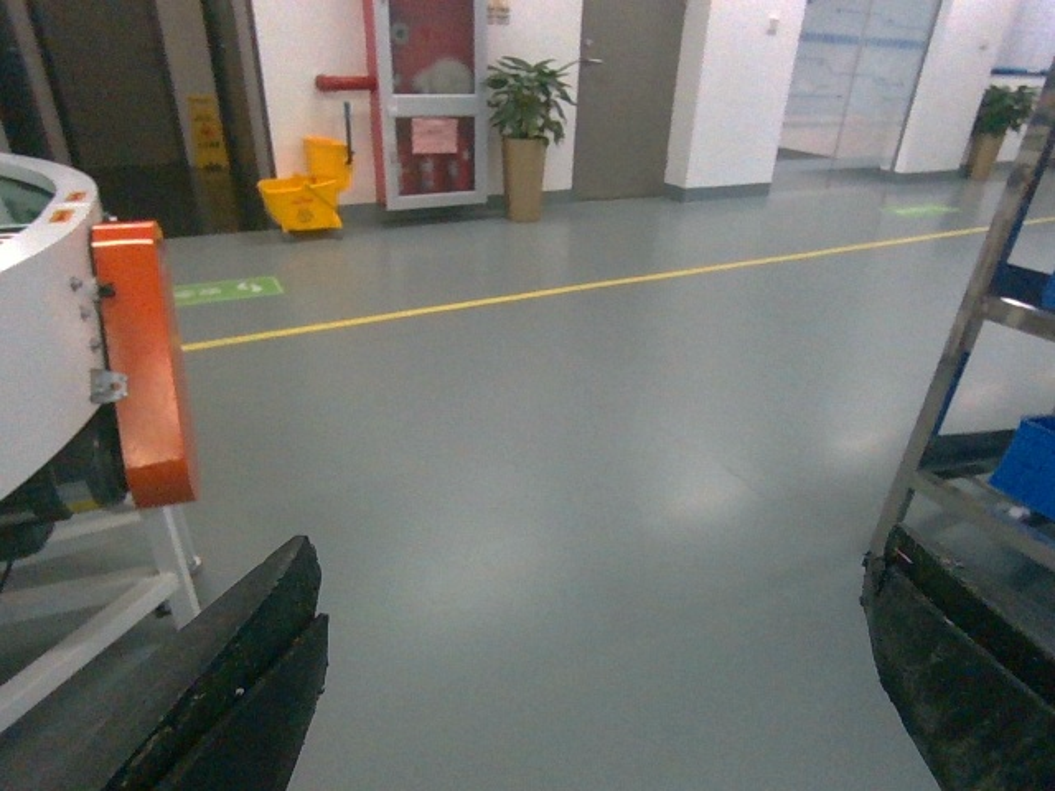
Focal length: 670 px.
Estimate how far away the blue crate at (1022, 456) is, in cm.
146.3
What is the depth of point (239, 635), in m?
0.078
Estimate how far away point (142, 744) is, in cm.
6.5
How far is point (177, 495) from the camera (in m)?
1.012
